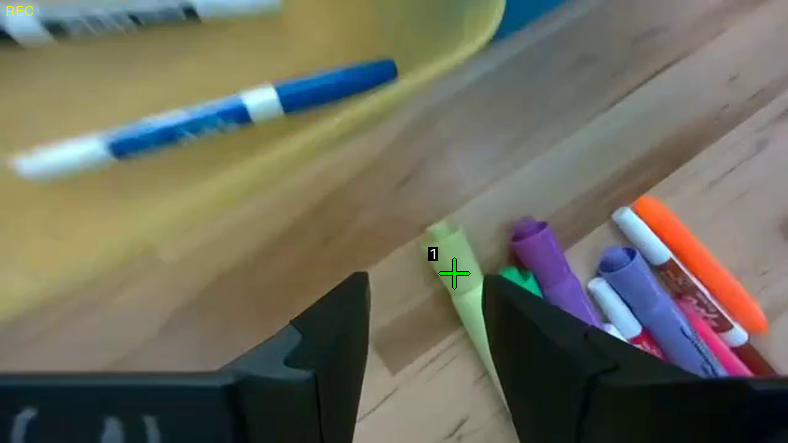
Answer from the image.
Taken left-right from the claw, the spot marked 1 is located 10mm right.
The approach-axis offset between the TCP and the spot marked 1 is 31mm.
